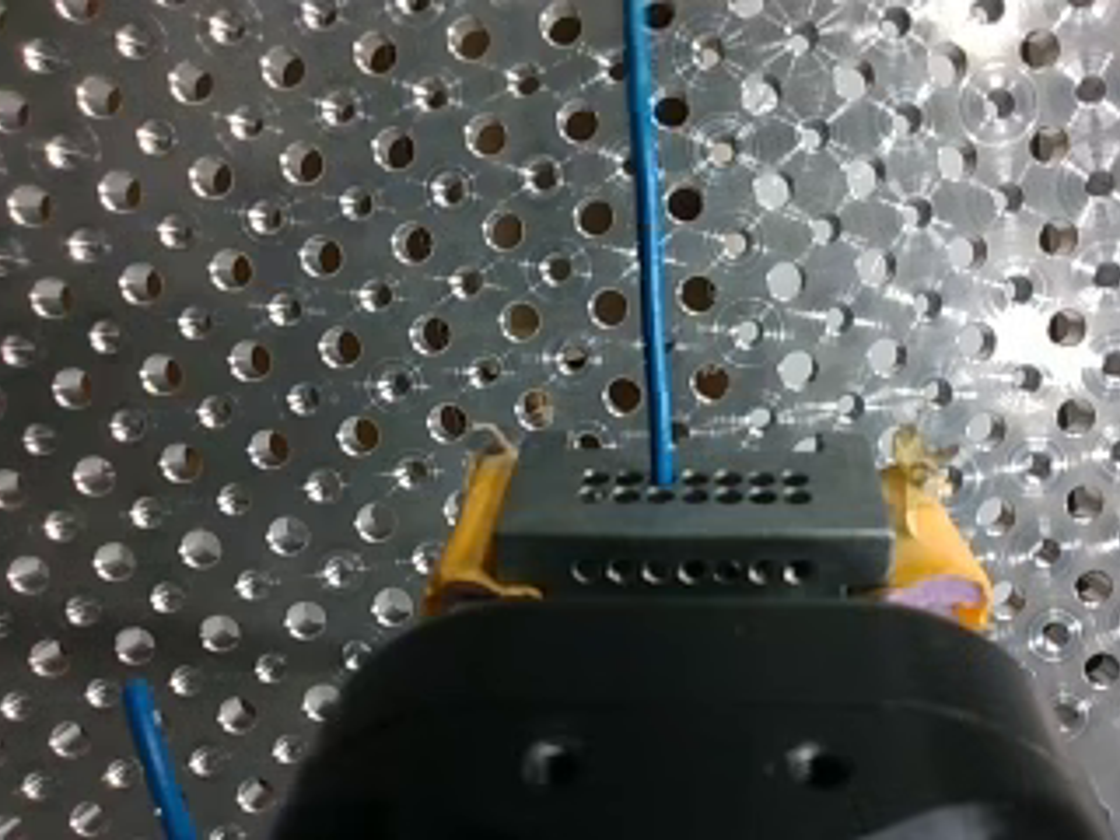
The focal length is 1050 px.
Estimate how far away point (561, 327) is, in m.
0.233
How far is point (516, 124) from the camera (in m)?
0.226
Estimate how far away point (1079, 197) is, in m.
0.229
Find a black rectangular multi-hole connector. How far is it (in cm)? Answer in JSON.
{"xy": [768, 523], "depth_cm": 10.9}
